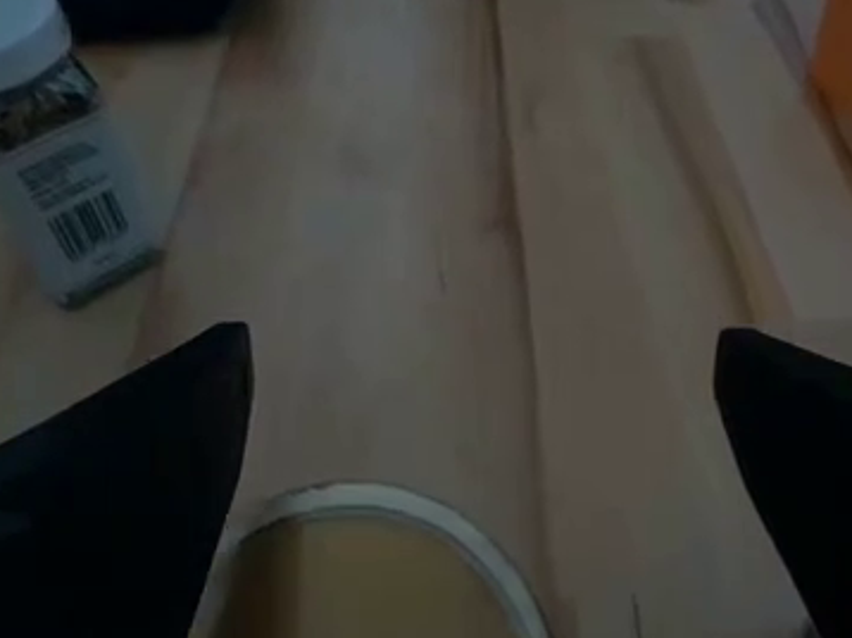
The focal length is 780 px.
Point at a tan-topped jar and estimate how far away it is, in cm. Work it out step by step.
Location: (367, 565)
Opposite edges: (229, 564), (510, 564)
Size in the image = 510 - 229 = 281 px
Physical size: about 4.0 cm
Depth = focal length * physical size / size in the image = 780 * 4.0 / 281 = 11.1 cm
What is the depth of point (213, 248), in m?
0.299
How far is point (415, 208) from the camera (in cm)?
31.2
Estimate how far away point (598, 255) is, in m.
0.293
